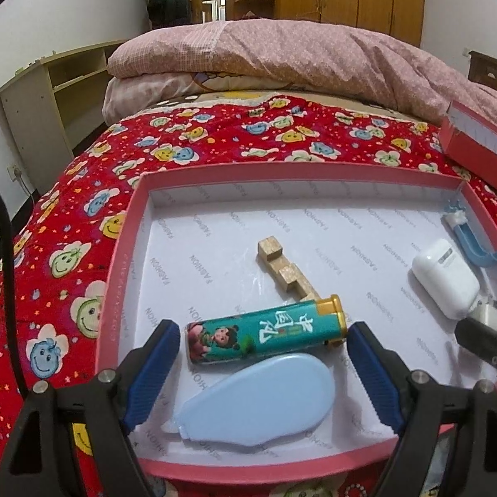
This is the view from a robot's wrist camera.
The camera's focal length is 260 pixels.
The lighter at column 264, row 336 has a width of 2 centimeters.
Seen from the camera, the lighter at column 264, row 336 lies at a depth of 12 centimeters.
